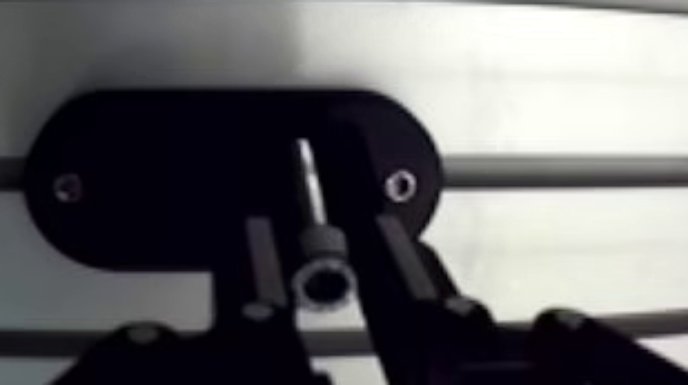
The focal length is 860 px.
The front-to-back separation from the black oval plate @ (143, 179) back to the spot at pixel (642, 228) is 4.1 cm.
The range from the camera to the spot at pixel (588, 52) is 22.4 cm.
Between the black oval plate @ (143, 179) and the spot at pixel (107, 290), the distance is 3.7 cm.
The straight-line distance between the spot at pixel (439, 205) and the spot at pixel (577, 188) is 4.2 cm.
From where the picture was taken, the spot at pixel (593, 163) is about 24.0 cm away.
Measured from the camera, the spot at pixel (577, 188) is 23.7 cm away.
